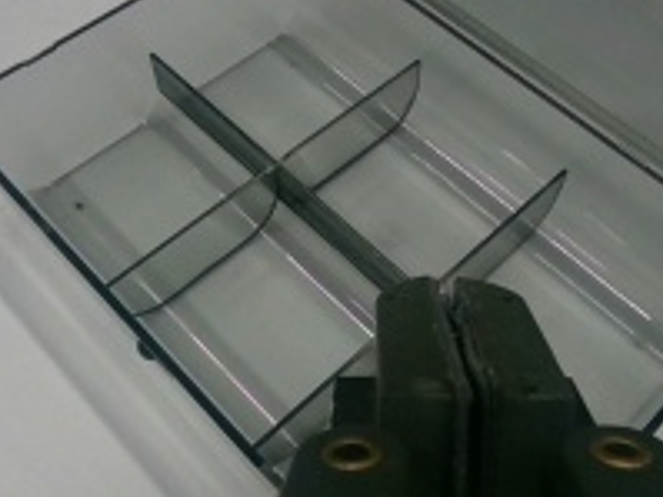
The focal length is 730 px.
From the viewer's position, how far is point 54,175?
0.237 metres

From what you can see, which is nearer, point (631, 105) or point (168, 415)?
point (168, 415)

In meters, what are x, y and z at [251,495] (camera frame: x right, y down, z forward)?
(-0.020, 0.064, 0.185)

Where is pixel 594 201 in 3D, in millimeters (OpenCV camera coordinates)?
(85, -15, 229)

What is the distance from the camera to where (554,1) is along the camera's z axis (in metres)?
0.280

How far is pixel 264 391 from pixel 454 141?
10.5 centimetres

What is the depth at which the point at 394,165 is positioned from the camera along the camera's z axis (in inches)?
9.38

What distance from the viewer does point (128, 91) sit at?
23.7 cm

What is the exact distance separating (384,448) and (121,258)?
0.167 m

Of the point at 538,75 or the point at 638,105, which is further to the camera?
the point at 638,105

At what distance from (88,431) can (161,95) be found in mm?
113

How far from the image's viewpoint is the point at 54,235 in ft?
0.647

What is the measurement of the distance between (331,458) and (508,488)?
0.020 meters

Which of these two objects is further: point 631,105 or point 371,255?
point 631,105

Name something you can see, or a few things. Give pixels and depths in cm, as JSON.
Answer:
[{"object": "compartment box", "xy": [178, 111], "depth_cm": 25.2}, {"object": "open lid", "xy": [608, 48], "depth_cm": 26.5}, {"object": "thin divider", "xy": [511, 238], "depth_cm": 20.7}]

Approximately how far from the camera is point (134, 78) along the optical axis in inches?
9.26

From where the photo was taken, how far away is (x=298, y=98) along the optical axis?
254mm

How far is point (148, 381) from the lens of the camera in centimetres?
20.3
